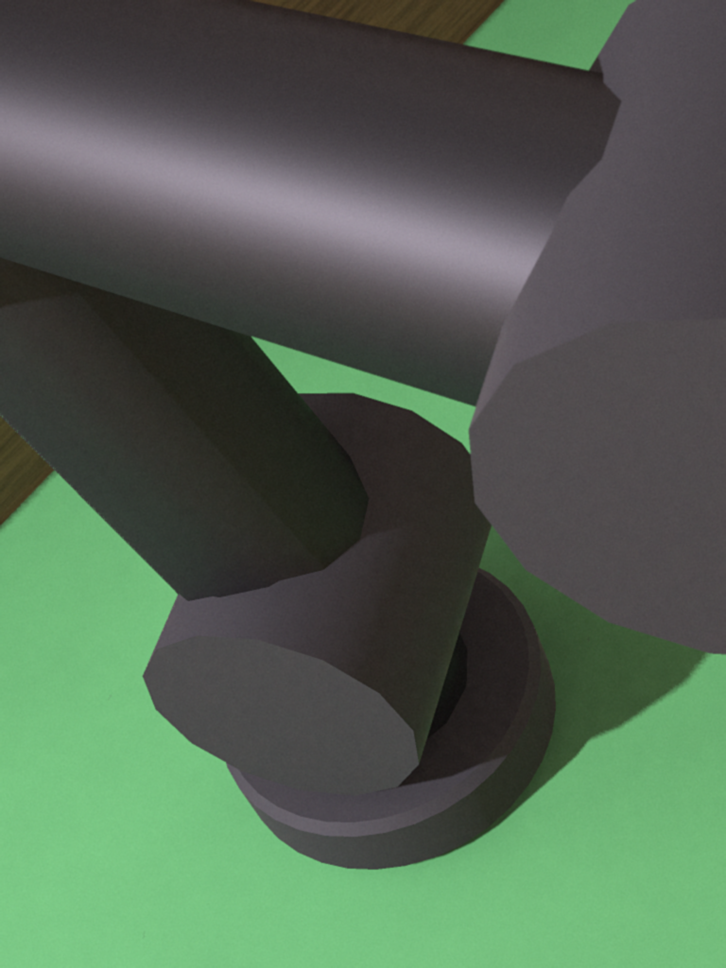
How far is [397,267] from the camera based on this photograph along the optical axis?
1.194 feet

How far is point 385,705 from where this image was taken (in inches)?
22.79

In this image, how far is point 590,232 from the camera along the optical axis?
32.8 centimetres

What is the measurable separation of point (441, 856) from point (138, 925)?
0.435ft

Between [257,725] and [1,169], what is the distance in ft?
0.889

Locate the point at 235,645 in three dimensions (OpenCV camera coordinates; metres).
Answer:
(-0.045, 0.057, 0.576)

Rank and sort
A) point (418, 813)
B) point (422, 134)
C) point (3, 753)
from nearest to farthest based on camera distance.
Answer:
point (422, 134) < point (418, 813) < point (3, 753)

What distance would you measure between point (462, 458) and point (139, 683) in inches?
8.79

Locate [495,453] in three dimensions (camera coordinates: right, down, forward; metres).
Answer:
(0.027, -0.006, 0.339)

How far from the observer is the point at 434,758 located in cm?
65.1

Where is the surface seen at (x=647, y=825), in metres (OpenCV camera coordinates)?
(0.111, 0.134, 0.642)

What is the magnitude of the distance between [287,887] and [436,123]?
0.401 meters

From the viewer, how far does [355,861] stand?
2.168 ft

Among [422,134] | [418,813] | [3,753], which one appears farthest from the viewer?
[3,753]

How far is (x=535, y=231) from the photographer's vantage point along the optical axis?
346 mm

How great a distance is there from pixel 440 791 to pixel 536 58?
0.537 metres

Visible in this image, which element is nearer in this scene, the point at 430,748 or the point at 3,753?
the point at 430,748

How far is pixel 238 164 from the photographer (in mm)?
380

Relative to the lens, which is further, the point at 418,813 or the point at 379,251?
the point at 418,813

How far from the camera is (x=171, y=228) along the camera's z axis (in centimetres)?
39.4

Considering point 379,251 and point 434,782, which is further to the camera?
point 434,782

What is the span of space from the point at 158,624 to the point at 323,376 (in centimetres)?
16.9

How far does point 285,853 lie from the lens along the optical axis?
68.7 centimetres
